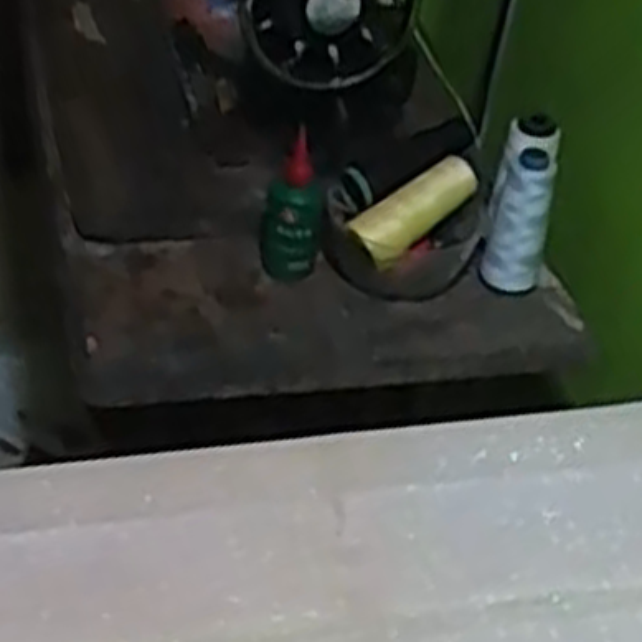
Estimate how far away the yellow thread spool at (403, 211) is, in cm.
98.9
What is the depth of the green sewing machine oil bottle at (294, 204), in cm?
97.2
